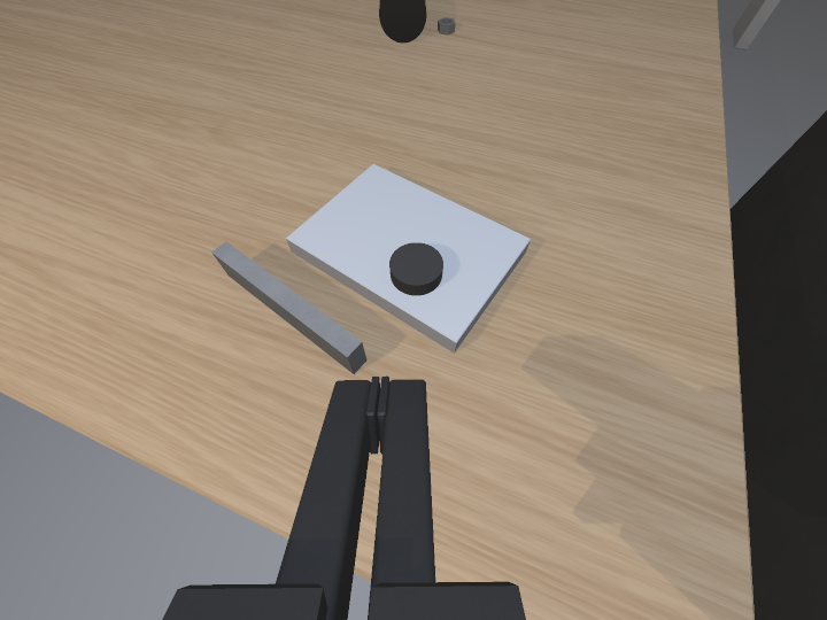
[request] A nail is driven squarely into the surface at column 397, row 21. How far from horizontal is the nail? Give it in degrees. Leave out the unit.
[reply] 0
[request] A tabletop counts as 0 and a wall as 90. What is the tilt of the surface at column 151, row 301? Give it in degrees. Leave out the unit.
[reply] 0
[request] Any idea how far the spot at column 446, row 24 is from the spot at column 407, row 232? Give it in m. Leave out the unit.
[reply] 0.284
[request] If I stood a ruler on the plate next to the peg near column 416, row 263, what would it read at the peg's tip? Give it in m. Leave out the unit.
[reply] 0.010
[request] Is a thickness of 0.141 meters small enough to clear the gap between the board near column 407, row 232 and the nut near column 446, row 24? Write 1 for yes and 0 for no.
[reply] 1
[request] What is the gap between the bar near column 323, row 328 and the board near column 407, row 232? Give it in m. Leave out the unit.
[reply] 0.025
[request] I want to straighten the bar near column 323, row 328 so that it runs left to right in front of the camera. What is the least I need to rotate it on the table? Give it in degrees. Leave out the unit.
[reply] 38
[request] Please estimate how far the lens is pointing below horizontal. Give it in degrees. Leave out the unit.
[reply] 59
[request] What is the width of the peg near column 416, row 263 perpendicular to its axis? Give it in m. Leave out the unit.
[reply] 0.028
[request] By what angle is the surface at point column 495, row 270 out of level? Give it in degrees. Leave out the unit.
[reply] 0
